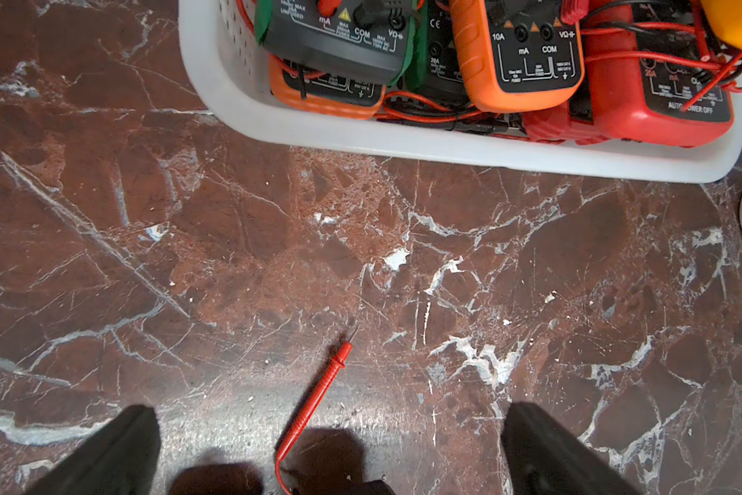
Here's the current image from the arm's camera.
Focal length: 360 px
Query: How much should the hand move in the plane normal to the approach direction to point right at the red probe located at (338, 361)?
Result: 0.006 metres right / 0.115 metres down
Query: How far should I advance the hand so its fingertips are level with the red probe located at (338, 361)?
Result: 0.126 metres
